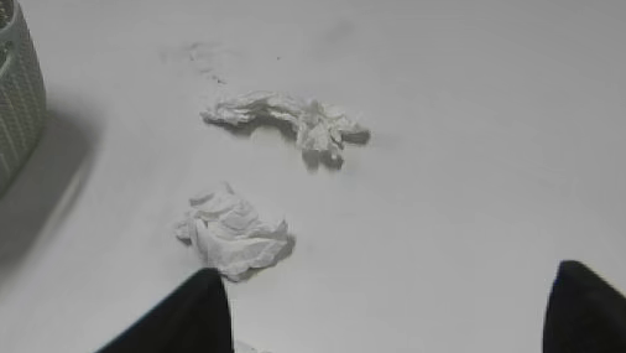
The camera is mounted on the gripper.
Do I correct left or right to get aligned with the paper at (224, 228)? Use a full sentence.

With the gripper as reference, the paper at (224, 228) sits to the left.

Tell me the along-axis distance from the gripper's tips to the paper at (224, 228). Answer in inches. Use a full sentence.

In the gripper's forward direction, the gap from the tips to the paper at (224, 228) measures 8.9 inches.

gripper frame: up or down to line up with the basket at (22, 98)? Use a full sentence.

For pointing at the basket at (22, 98), the required vertical shift in the end effector's frame is down.

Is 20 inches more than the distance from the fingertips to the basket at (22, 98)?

yep

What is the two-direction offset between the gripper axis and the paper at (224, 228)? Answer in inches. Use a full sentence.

To line the gripper up with the paper at (224, 228) in its own frame, it should move 3.9 inches to the left and 4.0 inches down.

